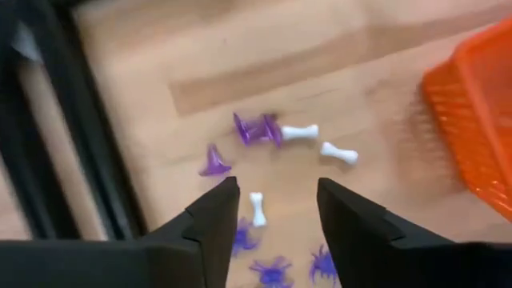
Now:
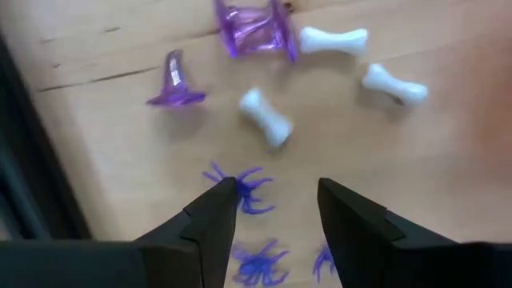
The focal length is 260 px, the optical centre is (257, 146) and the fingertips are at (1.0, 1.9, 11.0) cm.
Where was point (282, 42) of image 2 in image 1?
[272, 135]
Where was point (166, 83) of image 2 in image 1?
[208, 161]
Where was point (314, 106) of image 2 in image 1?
[295, 169]
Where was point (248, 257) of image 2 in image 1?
[265, 269]
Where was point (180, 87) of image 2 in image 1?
[216, 163]
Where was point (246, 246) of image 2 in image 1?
[262, 262]
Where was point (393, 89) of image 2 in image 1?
[338, 155]
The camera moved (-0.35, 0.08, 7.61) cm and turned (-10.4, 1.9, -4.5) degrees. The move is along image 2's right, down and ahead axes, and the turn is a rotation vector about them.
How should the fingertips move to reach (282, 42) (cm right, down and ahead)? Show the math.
Same point in image 1: (272, 135)
Lens distortion: small
Without the rotation = (272, 135) rotated by (10.4, -1.9, 4.5) degrees = (266, 88)
Shift in y = 88 − 42 = 46 px
Pixels from centre = 88 − 146 = -58 px
Depth = (focal length × move down − pixels from centre × move ahead) ÷ shift = (260 × 0.08 − (-58) × 7.61) ÷ 46 = (20.8 − (-441.38)) ÷ 46 = 462.18 ÷ 46 = 10.0 cm
Right of the camera = (x − centre x) × depth ÷ focal length = (282 − 257) × 10.0 ÷ 260 = 1.0 cm
Down from the camera = (y − centre y) × depth ÷ focal length = (42 − 146) × 10.0 ÷ 260 = -4.0 cm
Offset = (right, down, depth) − fingertips = (1.0, -4.0, 10.0) − (1.0, 1.9, 11.0) = (0.0, -5.9, -1.0) cm
Between the fingers? no
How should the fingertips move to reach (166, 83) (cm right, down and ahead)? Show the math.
Same point in image 1: (208, 161)
Lens distortion: small
Without the rotation = (208, 161) rotated by (10.4, -1.9, 4.5) degrees = (199, 109)
Shift in x = 199 − 166 = 33 px
Pixels from centre = 199 − 257 = -58 px
Depth = (focal length × move right − pixels from centre × move ahead) ÷ shift = (260 × (-0.35) − (-58) × 7.61) ÷ 33 = (-91 − (-441.38)) ÷ 33 = 350.38 ÷ 33 = 10.6 cm
Right of the camera = (x − centre x) × depth ÷ focal length = (166 − 257) × 10.6 ÷ 260 = -3.7 cm
Down from the camera = (y − centre y) × depth ÷ focal length = (83 − 146) × 10.6 ÷ 260 = -2.6 cm
Offset = (right, down, depth) − fingertips = (-3.7, -2.6, 10.6) − (1.0, 1.9, 11.0) = (-4.7, -4.5, -0.4) cm
Between the fingers? no
